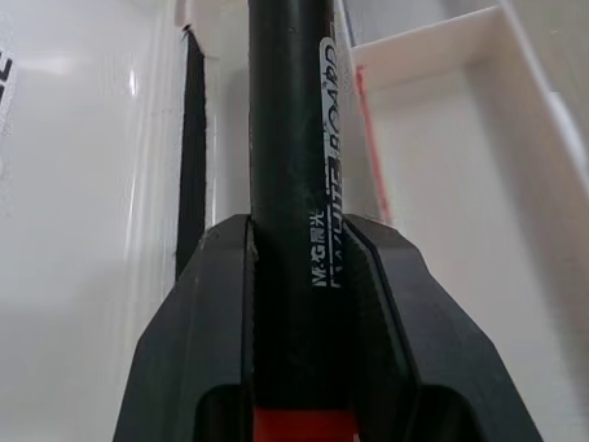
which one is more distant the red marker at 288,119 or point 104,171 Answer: point 104,171
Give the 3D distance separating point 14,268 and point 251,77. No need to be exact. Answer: 6cm
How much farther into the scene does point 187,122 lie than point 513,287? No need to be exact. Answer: 4cm
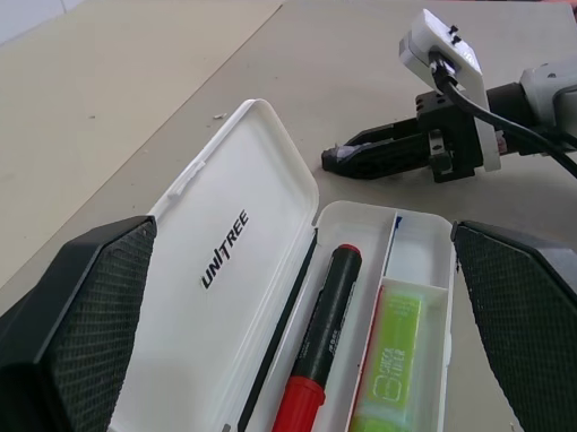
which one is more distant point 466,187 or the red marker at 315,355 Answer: point 466,187
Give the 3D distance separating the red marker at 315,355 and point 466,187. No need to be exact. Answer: 19cm
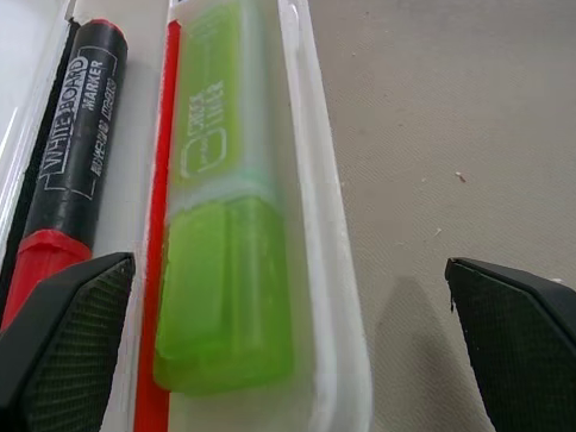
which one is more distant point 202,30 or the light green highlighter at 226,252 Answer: point 202,30
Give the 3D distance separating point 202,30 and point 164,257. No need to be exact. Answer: 7cm
